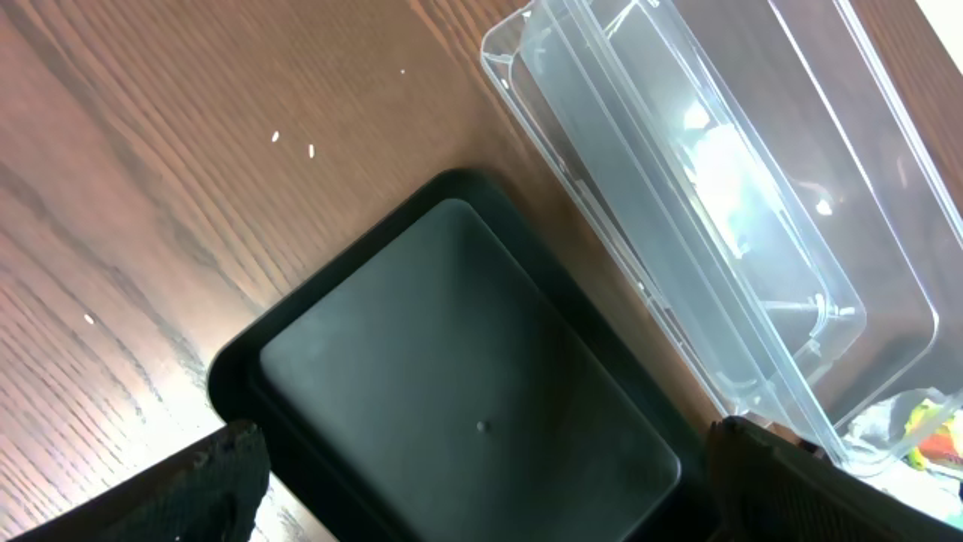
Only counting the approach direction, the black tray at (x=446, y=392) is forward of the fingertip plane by seventeen centimetres.
